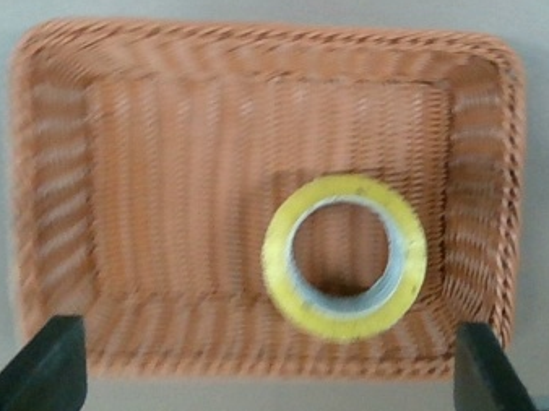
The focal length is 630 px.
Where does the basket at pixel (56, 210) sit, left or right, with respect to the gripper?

Left.

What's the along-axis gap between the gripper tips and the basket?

27.8cm.

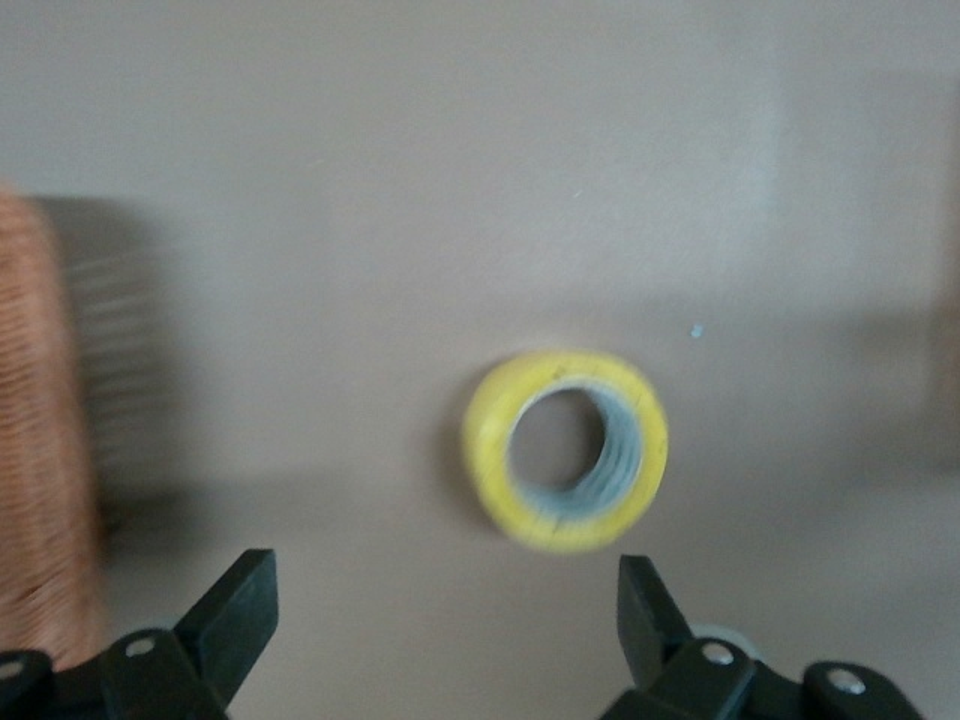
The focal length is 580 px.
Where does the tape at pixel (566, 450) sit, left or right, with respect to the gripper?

Right.

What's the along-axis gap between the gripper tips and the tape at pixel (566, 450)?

20.2cm.

